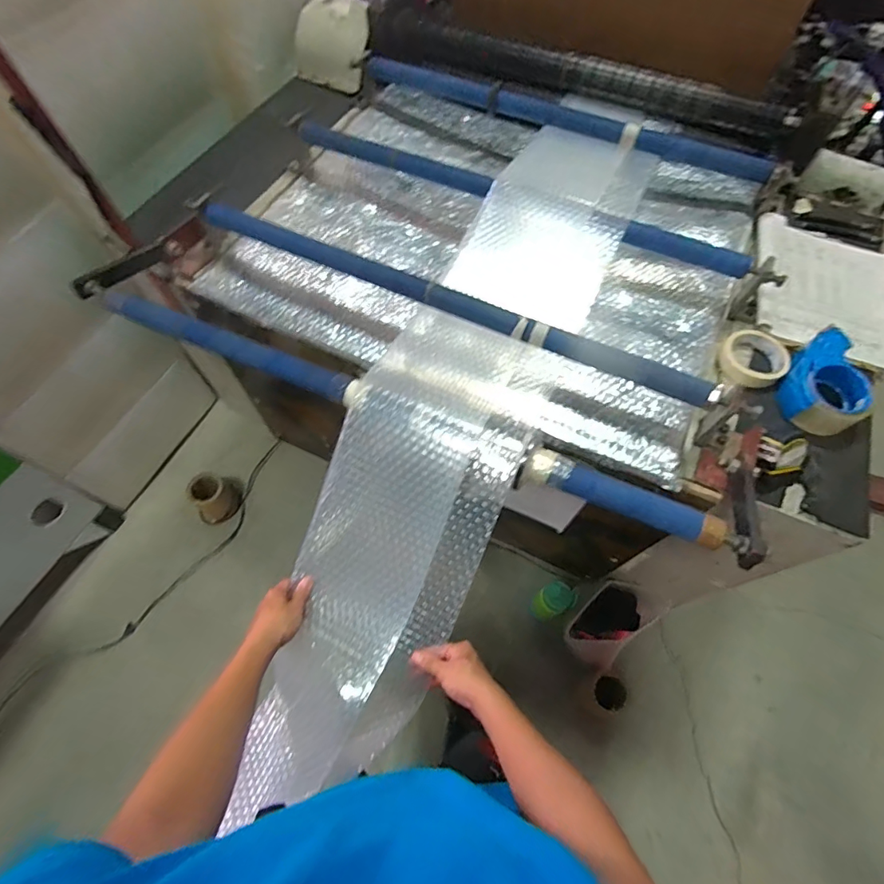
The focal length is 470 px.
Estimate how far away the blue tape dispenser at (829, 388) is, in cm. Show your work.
Opposite edges: (813, 337), (857, 423)
True size: about 14.3 cm
Size in the image = sqrt((857 - 813)^2 + (423 - 337)^2) = 97 px
Depth = focal length * true size / size in the image = 470 * 14.3 / 97 = 69.3 cm
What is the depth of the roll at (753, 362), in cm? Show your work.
Opposite edges: (716, 358), (791, 358)
True size: about 11.5 cm
Size in the image = 791 - 716 = 75 px
Depth = focal length * true size / size in the image = 470 * 11.5 / 75 = 72.1 cm
